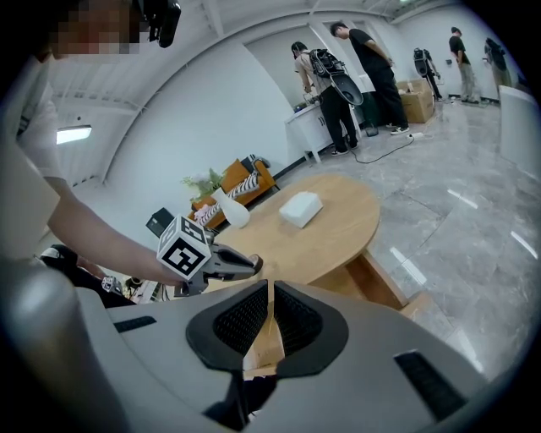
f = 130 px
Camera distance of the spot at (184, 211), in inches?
That's 91.9 inches.
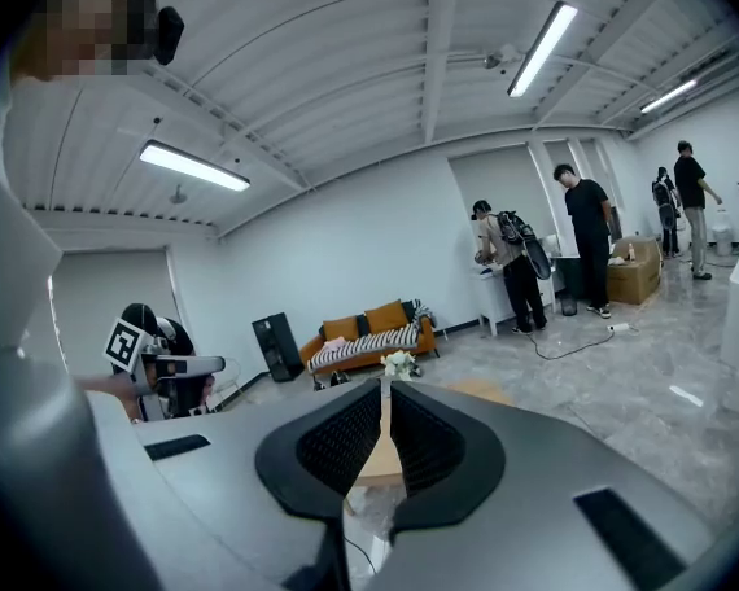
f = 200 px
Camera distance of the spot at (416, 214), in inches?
That's 99.7 inches.
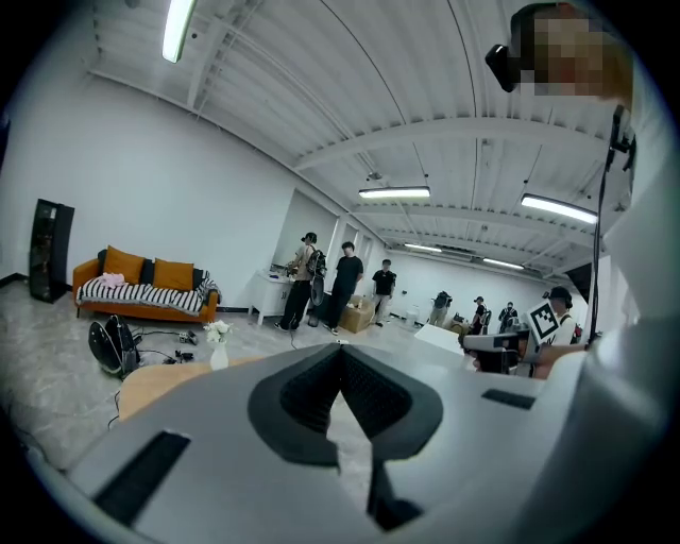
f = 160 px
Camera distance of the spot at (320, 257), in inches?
That's 96.8 inches.
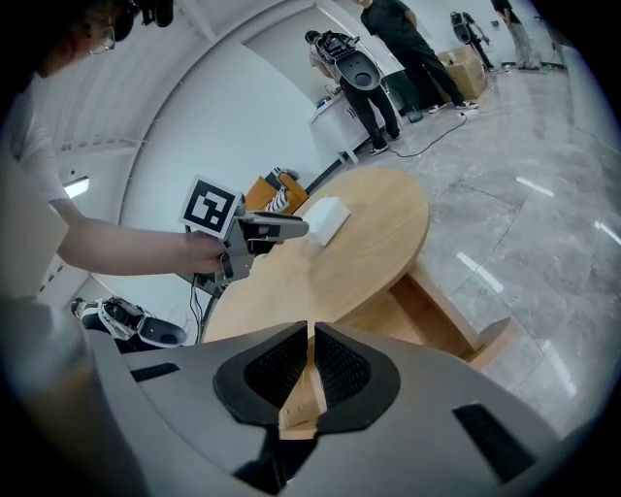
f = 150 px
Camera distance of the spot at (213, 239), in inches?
That's 7.2 inches.
